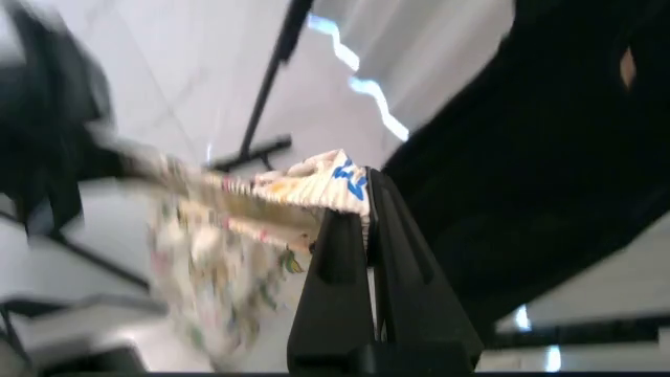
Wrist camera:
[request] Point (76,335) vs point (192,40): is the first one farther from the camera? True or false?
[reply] false
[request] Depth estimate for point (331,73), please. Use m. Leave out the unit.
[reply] 1.484
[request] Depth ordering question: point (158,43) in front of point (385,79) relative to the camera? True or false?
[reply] true
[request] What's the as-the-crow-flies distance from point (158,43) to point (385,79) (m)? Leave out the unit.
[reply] 0.902
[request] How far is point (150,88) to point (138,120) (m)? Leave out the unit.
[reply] 0.138
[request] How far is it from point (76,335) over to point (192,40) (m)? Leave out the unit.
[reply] 1.071
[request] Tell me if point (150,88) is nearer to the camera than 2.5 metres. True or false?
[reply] true
